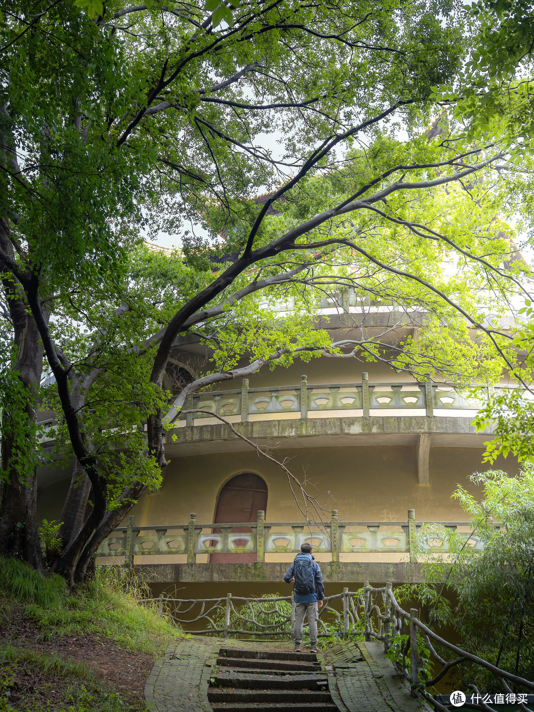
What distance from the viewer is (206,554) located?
545 inches

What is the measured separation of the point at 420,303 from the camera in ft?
34.4

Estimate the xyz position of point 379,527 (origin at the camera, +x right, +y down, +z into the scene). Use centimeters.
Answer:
(234, 356, 1154)

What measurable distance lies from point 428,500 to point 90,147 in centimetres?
1157

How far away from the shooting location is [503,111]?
581cm

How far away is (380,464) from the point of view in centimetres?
1445

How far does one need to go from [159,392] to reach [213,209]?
478 cm

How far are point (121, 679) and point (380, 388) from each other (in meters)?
10.0

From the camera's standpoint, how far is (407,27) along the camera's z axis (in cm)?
733

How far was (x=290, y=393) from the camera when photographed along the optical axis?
13773mm

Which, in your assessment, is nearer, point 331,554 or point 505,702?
point 505,702

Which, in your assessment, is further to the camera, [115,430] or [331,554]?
[331,554]

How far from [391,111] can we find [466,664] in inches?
340

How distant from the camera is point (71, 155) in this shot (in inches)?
213

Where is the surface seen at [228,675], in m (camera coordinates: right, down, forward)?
(-0.51, 4.21, 7.34)

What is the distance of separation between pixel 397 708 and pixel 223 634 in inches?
226

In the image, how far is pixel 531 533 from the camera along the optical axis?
329 inches

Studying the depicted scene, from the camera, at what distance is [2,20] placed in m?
5.05

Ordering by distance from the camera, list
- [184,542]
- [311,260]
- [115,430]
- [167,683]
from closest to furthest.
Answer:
[167,683], [115,430], [311,260], [184,542]

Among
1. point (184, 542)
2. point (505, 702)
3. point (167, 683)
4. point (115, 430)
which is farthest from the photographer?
point (184, 542)

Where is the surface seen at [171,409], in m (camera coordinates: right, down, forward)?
(-1.68, 0.94, 9.81)

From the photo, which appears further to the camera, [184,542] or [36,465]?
[184,542]

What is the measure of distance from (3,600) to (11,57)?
630 centimetres
